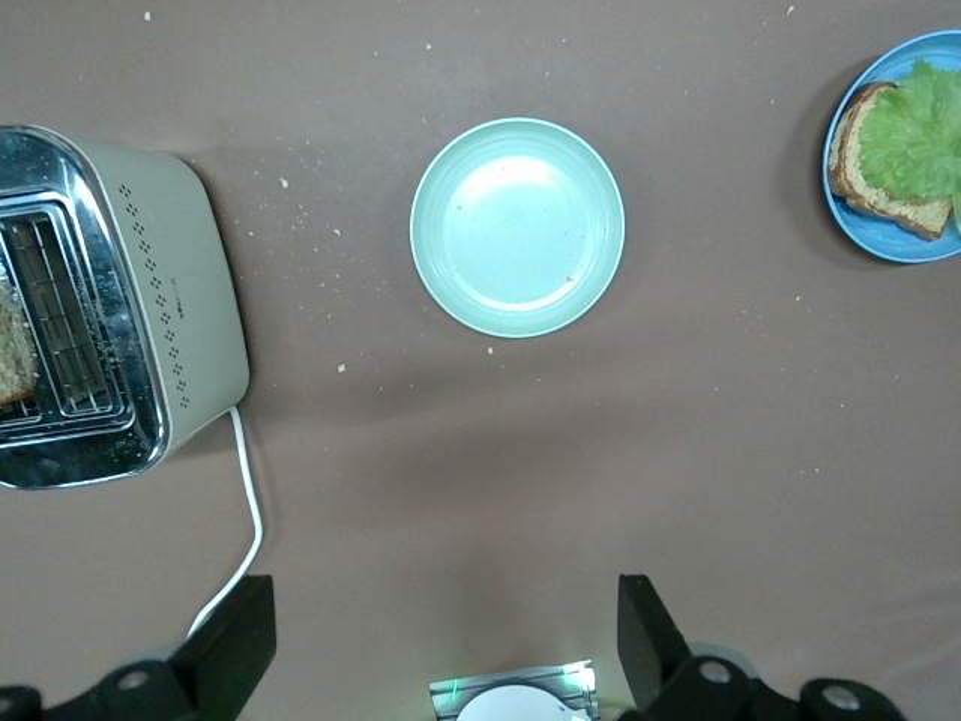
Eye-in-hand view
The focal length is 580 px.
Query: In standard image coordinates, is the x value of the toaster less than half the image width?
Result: yes
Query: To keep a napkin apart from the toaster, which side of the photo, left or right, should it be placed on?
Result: right
